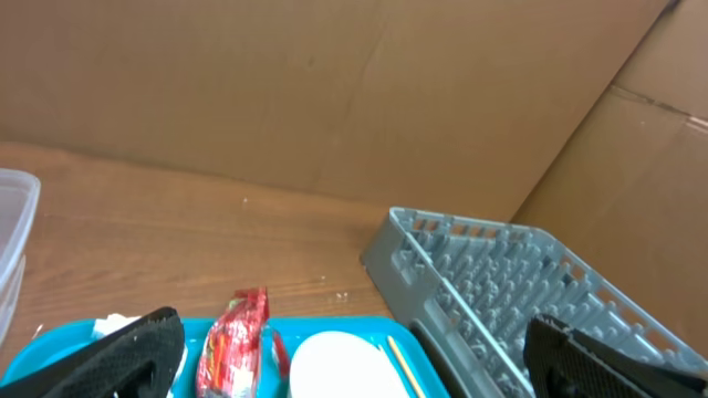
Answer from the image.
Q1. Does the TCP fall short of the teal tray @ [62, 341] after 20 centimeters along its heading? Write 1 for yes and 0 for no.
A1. 0

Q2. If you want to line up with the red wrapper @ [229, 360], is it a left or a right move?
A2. It's left for the red wrapper @ [229, 360].

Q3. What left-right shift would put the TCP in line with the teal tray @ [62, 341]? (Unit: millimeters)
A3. About 250 millimeters left, I think.

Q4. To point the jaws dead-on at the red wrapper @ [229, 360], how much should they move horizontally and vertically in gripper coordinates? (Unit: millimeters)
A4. You'd move 121 millimeters left and 220 millimeters down.

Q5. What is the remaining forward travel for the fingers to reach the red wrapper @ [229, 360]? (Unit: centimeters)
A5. Around 17.1 centimeters to go.

